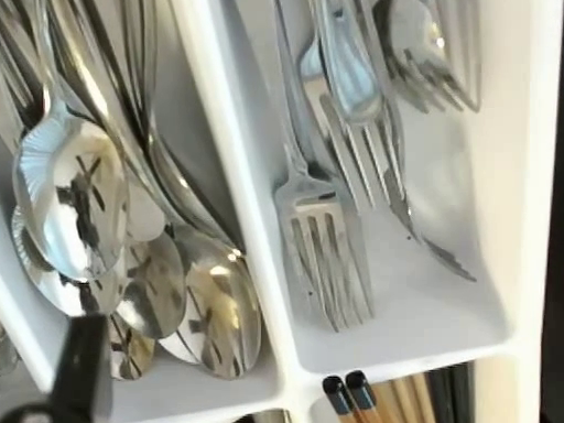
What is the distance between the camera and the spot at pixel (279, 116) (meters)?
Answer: That's 0.281 m.
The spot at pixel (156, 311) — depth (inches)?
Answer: 12.0 in from the camera.
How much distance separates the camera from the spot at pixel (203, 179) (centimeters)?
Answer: 28.3 cm or so.
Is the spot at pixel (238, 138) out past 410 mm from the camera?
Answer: no
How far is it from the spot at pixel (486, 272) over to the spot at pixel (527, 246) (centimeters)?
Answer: That's roughly 3.5 cm.
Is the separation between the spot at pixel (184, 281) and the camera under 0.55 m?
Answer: yes
